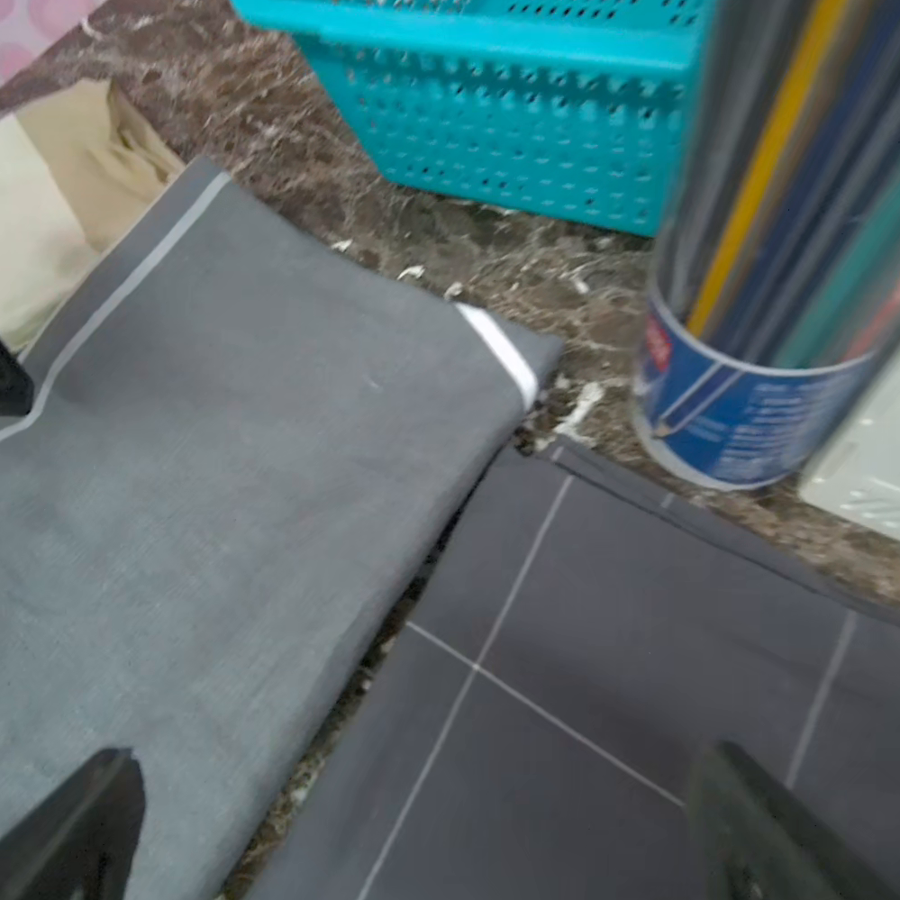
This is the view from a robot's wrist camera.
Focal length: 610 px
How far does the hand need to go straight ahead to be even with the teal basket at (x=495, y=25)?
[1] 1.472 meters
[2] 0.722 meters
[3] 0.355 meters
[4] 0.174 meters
[4] 0.174 meters
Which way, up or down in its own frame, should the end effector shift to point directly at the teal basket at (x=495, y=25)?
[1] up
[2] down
[1] up
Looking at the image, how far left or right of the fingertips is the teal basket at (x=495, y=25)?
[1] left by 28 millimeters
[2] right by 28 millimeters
[2] right by 28 millimeters
